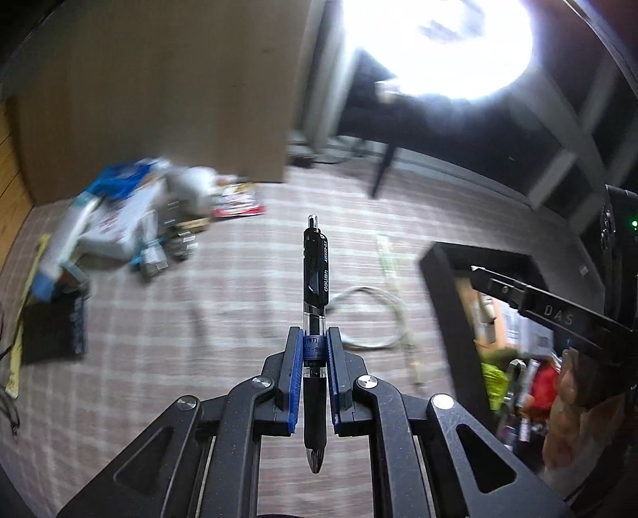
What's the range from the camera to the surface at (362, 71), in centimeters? around 31.9 centimeters
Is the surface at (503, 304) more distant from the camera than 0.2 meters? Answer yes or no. yes
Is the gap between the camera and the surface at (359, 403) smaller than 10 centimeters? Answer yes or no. yes
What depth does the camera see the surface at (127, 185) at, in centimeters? around 23.1 centimeters
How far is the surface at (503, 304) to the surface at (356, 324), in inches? around 8.4 inches
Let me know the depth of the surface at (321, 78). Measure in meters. around 0.321 meters
